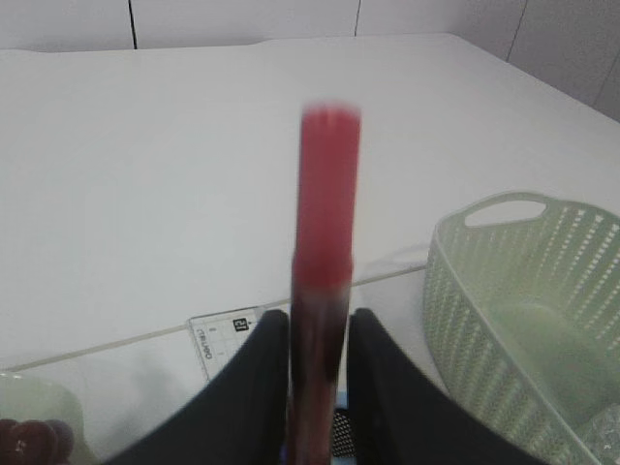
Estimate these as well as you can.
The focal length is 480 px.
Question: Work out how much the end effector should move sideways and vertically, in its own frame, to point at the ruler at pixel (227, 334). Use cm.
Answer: Left by 6.3 cm / down by 13.0 cm.

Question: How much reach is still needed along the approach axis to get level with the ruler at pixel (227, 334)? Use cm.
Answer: About 18.8 cm.

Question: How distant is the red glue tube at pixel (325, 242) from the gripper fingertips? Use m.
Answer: About 0.033 m.

